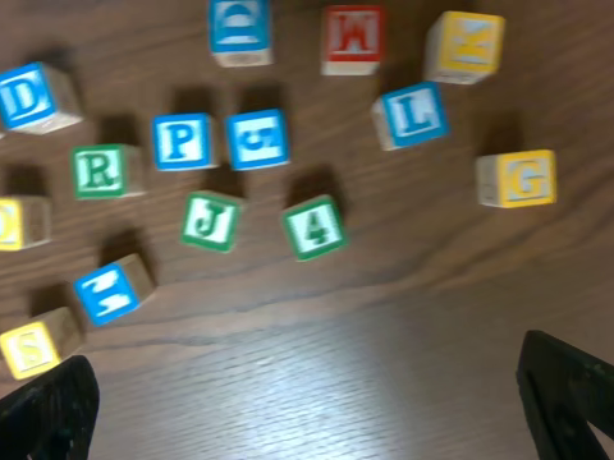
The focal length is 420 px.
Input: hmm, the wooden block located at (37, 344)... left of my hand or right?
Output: left
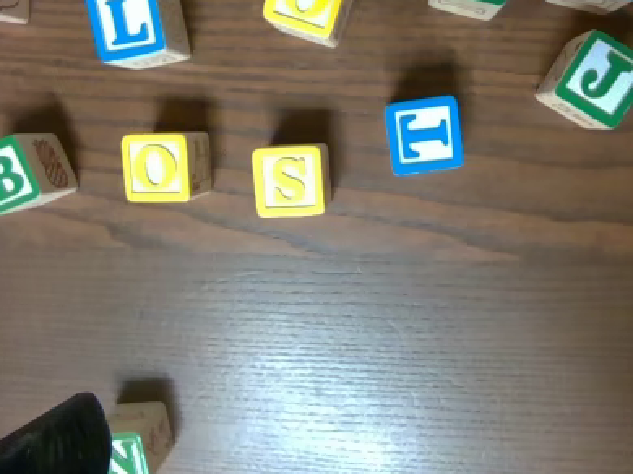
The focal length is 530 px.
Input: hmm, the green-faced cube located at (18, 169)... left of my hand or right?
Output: left
